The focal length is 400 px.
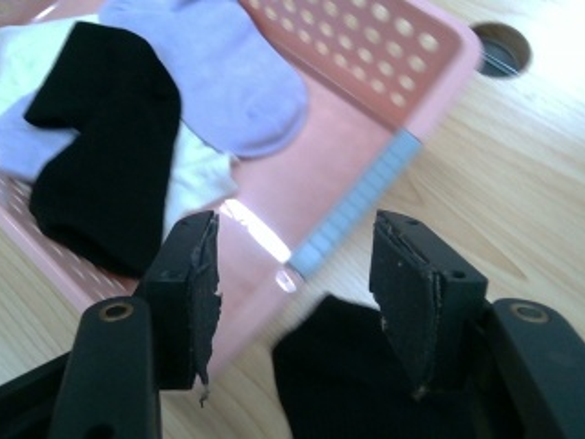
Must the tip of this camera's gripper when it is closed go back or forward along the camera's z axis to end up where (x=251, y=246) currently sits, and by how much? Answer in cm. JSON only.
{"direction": "forward", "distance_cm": 12.8}

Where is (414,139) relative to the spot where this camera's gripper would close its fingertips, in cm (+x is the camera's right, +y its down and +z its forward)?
(5.2, -4.1, 6.3)

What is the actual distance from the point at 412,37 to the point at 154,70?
15.5 cm

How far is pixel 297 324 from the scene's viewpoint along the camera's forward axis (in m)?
0.230

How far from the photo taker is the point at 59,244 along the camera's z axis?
17.6 cm

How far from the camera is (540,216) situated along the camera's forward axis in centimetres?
25.7

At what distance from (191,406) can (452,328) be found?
0.604 ft

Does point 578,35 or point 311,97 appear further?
point 578,35

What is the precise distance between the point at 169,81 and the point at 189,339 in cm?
22.7

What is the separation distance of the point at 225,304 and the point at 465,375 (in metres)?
0.172

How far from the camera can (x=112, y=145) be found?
0.713ft

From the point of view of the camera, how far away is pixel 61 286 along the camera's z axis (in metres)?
0.150

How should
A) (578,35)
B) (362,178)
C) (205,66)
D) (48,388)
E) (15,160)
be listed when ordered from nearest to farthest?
(48,388) < (362,178) < (15,160) < (205,66) < (578,35)

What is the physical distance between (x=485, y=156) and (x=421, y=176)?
0.149 feet

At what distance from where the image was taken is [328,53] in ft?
0.859

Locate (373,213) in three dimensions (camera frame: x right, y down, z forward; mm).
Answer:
(50, -4, 252)

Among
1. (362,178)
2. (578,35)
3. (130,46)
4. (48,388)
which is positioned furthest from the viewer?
(578,35)

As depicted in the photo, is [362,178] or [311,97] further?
[311,97]

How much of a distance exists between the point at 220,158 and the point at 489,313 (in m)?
0.200

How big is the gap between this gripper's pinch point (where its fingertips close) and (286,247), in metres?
0.129

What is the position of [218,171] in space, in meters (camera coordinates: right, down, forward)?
(-0.046, -0.030, 0.244)

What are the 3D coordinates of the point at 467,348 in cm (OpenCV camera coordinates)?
(3.1, 2.3, 7.4)

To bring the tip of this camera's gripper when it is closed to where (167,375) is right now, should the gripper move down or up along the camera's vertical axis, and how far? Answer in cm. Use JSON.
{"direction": "down", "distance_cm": 2.3}

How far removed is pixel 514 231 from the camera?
253mm

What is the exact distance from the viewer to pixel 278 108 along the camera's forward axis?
0.261m

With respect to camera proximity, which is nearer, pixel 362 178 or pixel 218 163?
pixel 362 178

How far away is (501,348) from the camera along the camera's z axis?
0.064 meters
